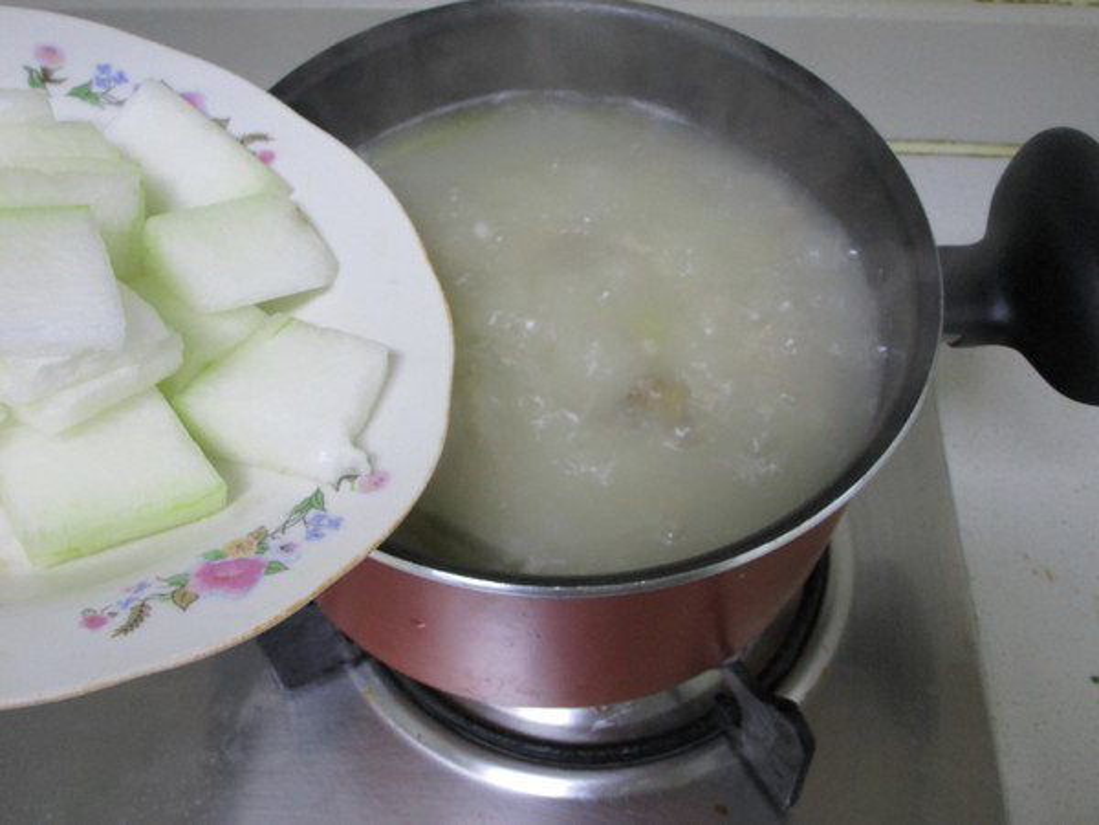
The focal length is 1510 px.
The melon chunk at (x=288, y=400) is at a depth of 0.43 metres.
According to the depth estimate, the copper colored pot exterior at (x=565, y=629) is 0.47 metres from the camera.
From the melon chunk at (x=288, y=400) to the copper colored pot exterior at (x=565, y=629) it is 0.11 metres.
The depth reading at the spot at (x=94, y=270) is 0.41 metres.
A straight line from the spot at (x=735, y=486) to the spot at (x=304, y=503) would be 0.17 metres long.
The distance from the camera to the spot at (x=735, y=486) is 0.53 metres.
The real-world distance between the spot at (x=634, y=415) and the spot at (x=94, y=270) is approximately 0.21 metres.
